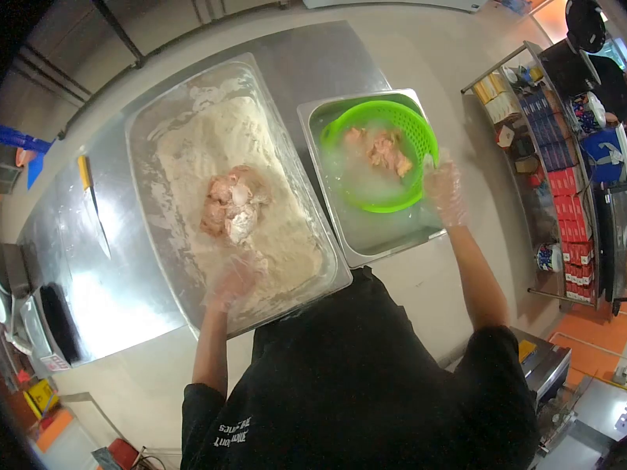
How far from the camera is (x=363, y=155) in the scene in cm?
47.0

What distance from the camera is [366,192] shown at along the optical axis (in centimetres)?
47.2

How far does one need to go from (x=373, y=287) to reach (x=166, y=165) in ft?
1.903

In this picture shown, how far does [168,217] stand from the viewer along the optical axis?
0.463 m

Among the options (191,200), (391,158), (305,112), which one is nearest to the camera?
(305,112)

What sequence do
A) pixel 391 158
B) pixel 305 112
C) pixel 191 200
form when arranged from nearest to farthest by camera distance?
pixel 305 112 < pixel 391 158 < pixel 191 200

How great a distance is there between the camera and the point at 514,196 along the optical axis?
1373mm

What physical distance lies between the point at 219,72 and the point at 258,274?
0.441 meters

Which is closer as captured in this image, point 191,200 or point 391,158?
point 391,158

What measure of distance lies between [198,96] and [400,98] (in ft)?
1.487

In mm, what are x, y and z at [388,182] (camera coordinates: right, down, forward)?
(156, -112, 482)

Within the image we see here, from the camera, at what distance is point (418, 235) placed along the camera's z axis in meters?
0.463

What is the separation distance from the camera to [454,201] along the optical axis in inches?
13.88

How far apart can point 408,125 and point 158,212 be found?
56.0cm

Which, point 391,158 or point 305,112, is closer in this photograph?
point 305,112

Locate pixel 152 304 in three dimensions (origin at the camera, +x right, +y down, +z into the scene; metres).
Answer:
(-0.429, 0.179, 0.511)

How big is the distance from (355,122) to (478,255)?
1.166 feet

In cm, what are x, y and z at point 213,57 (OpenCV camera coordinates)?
(-31.9, -53.5, 53.4)

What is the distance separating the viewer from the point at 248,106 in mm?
532

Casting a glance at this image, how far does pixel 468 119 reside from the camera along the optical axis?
1.400m

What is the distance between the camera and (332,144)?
0.463m

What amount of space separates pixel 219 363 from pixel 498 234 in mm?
2147

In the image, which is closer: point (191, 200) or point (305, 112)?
point (305, 112)
